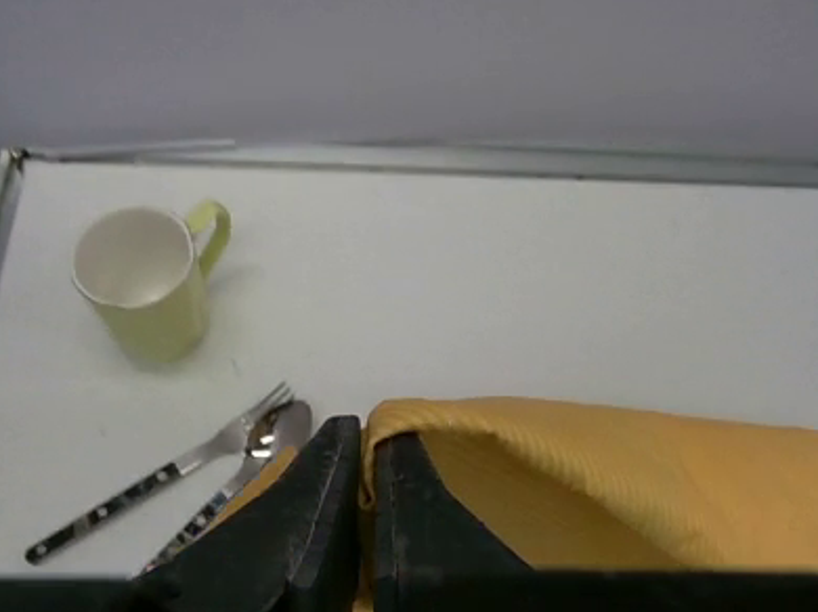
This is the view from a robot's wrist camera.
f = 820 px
[INFO] estimated depth of the pale green mug at 143,267: 58.1 cm
[INFO] true width of the pale green mug at 143,267: 8.9 cm
[INFO] distance between the pale green mug at 143,267 and the yellow handle at 208,214: 5.9 cm
